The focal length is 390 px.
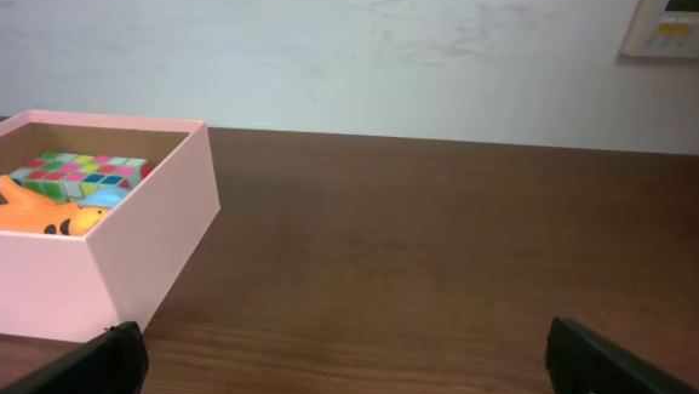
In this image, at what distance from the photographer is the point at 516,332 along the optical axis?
1.018 ft

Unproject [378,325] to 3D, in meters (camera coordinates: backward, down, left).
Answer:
(-0.308, 0.101, -0.022)

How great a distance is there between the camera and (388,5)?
52.3 cm

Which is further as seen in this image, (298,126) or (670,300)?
(298,126)

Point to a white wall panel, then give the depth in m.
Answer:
(677, 20), 0.513 m

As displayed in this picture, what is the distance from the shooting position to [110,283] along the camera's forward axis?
0.813ft

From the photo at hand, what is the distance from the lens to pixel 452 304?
1.088 feet

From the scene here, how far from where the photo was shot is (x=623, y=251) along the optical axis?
404 millimetres

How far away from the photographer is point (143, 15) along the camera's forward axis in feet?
1.774

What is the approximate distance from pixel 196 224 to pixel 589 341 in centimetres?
35.5

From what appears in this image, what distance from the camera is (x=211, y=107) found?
0.611 meters

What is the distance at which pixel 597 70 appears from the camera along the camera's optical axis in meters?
0.557

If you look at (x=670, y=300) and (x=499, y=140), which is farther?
(x=499, y=140)

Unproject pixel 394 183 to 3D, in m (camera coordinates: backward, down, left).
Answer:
(-0.500, -0.017, -0.056)

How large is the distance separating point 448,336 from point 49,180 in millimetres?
384

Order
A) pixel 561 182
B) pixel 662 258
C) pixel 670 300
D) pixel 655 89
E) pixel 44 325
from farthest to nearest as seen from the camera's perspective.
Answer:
pixel 655 89
pixel 561 182
pixel 662 258
pixel 670 300
pixel 44 325

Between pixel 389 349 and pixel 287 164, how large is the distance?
310 millimetres

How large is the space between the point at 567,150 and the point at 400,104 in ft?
0.881
